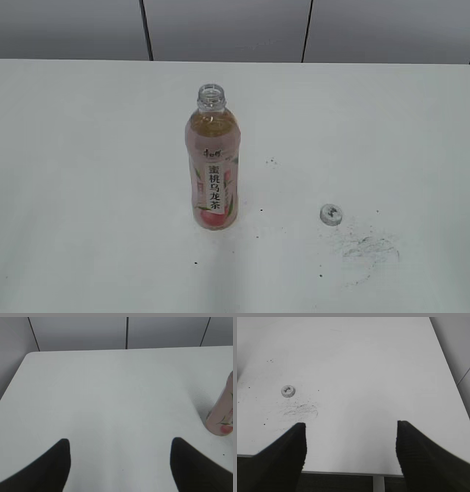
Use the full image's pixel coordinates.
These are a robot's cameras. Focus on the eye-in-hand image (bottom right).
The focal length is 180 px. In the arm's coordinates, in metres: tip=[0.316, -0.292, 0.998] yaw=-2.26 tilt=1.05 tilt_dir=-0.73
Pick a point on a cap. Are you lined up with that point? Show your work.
Cap: pixel (288, 391)
Where the gripper would land, going straight down: (341, 491)
Offset right in the picture ~ -0.128 m
Offset up in the picture ~ 0.209 m
Picture right, in the arm's axes = (cos(yaw), sin(yaw)) = (cos(-2.26), sin(-2.26)) = (-0.636, -0.772)
Picture up, in the arm's axes = (-sin(yaw), cos(yaw)) = (0.772, -0.636)
Move = offset right * picture right + offset up * picture up = -0.128 * (-0.636, -0.772) + 0.209 * (0.772, -0.636) = (0.243, -0.034) m
New position = tip + move = (0.316, -0.292) + (0.243, -0.034) = (0.559, -0.326) m
Length of the move = sqrt(0.243**2 + (-0.034)**2) = 0.245 m
Lined up (within 0.02 m)? 0.245 >= 0.02, so no
